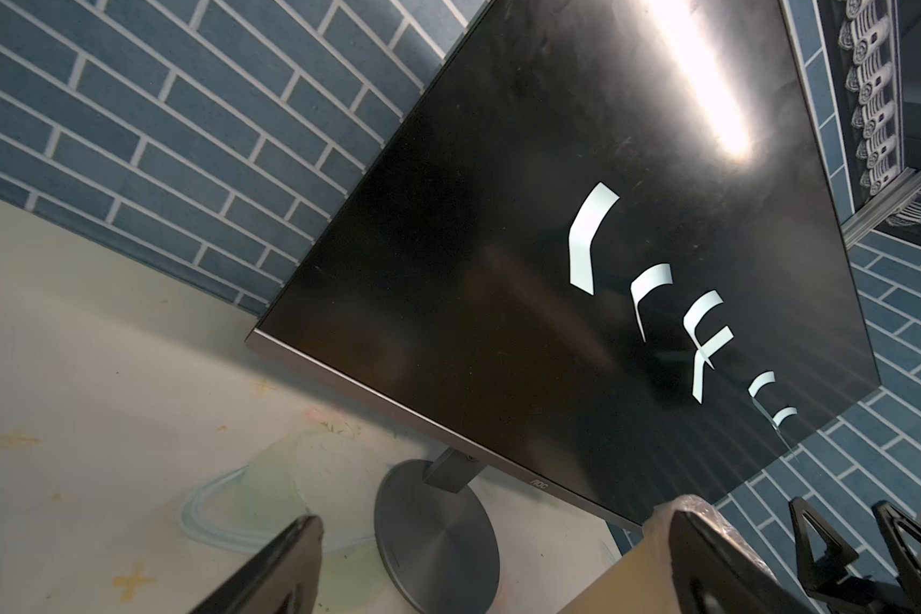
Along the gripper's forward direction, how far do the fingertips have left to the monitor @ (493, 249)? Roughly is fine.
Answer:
0.17 meters
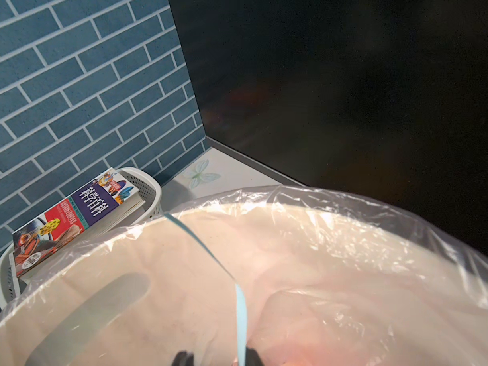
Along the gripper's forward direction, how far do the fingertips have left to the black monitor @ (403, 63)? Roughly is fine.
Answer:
0.12 meters
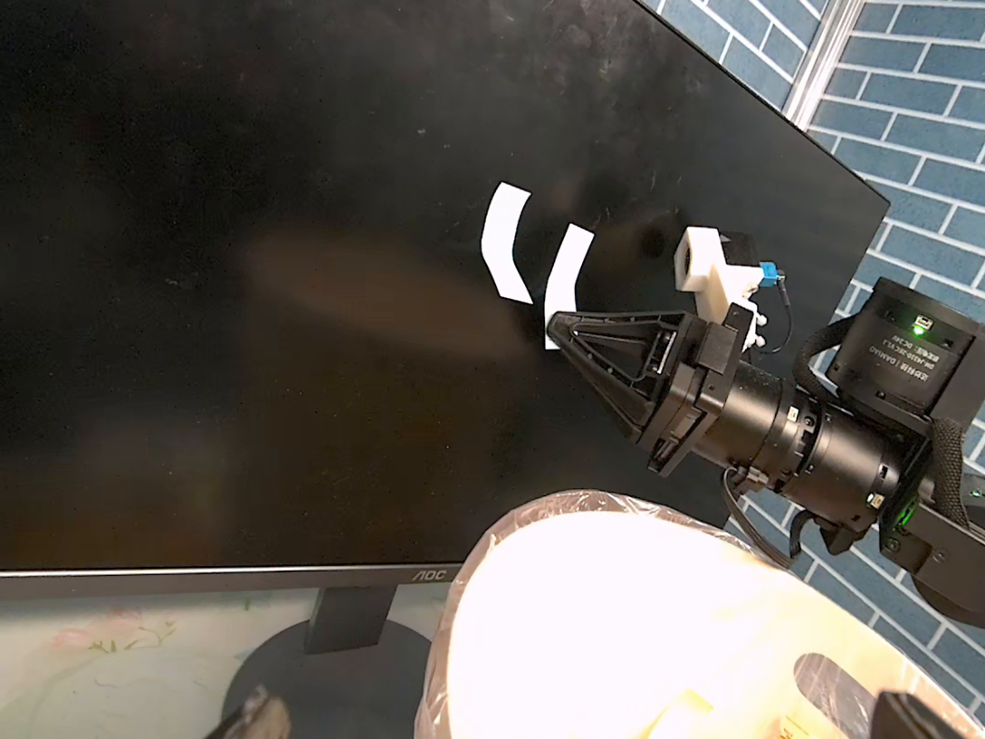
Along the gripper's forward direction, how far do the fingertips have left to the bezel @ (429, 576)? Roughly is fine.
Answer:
0.25 meters
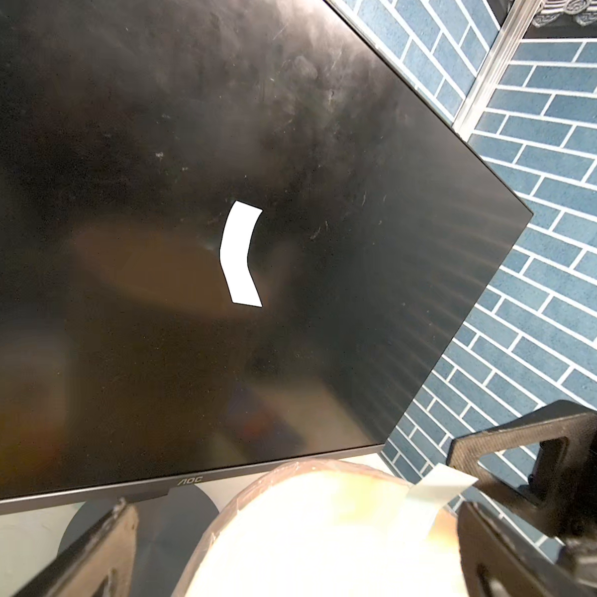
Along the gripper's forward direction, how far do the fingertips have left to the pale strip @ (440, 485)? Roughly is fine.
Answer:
0.04 meters
